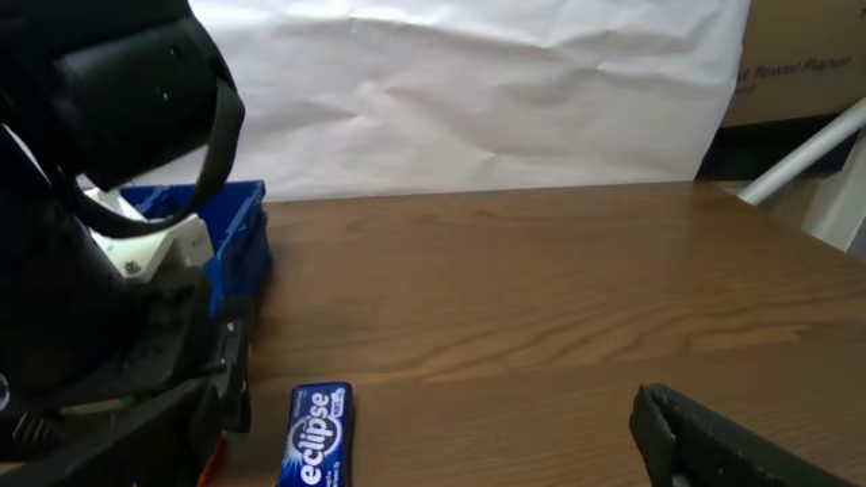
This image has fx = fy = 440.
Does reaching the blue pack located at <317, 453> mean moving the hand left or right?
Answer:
Left
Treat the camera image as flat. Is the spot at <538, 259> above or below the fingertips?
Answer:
Above
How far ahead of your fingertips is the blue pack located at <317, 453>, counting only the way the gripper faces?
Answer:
Approximately 0.091 m
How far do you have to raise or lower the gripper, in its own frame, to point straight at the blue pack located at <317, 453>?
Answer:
0.148 m down
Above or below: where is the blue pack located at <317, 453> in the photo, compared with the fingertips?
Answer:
Below
